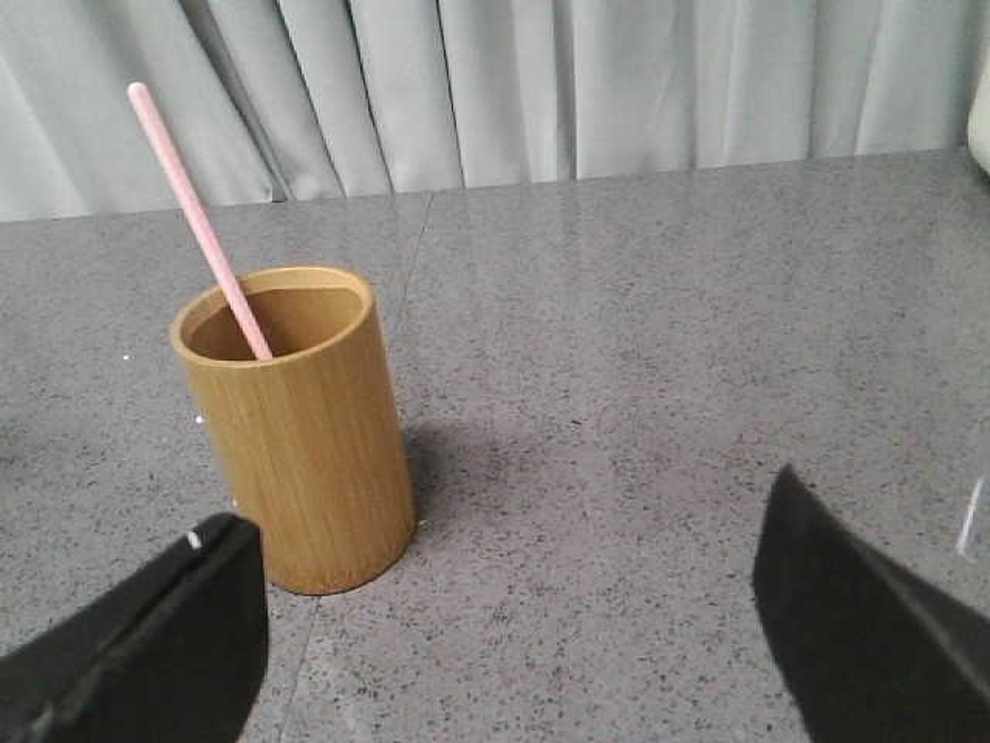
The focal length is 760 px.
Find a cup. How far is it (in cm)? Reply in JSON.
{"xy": [303, 421], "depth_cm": 29.9}
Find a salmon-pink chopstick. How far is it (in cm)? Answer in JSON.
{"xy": [139, 93], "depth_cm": 31.3}
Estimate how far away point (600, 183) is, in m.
0.721
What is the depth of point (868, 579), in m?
0.087
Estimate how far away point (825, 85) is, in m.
0.685
